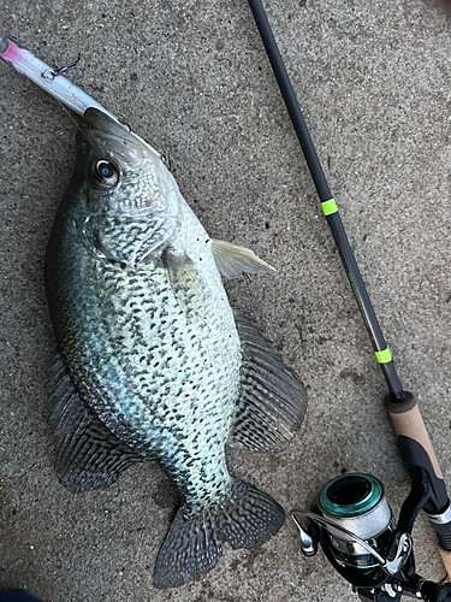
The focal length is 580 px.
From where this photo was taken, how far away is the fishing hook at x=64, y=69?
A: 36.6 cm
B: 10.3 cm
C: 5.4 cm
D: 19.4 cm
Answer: A
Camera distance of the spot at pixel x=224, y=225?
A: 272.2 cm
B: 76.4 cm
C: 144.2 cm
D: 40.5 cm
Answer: D
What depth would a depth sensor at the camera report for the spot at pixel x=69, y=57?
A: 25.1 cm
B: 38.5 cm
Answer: B
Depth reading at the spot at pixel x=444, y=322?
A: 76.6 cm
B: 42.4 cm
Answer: B
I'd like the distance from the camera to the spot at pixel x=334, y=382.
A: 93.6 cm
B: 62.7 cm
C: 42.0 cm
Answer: C
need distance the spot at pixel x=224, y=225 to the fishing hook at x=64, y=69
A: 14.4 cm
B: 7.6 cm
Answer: A
